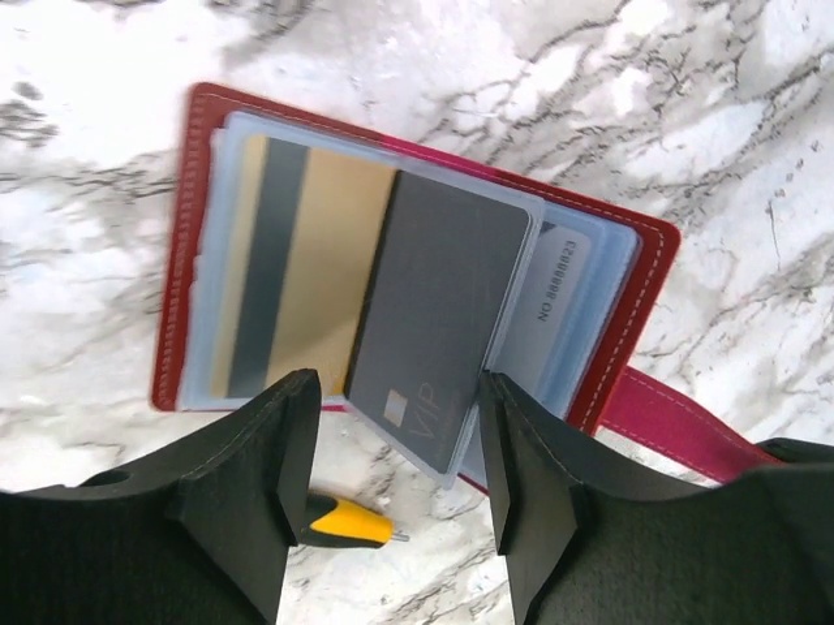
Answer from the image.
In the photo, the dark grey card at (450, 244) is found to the right of the gripper.
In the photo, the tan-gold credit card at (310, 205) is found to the left of the gripper.
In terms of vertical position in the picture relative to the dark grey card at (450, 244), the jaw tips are further down.
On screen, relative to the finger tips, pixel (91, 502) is lower.
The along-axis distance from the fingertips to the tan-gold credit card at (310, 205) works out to 46 mm.
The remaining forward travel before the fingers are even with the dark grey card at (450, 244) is 36 mm.
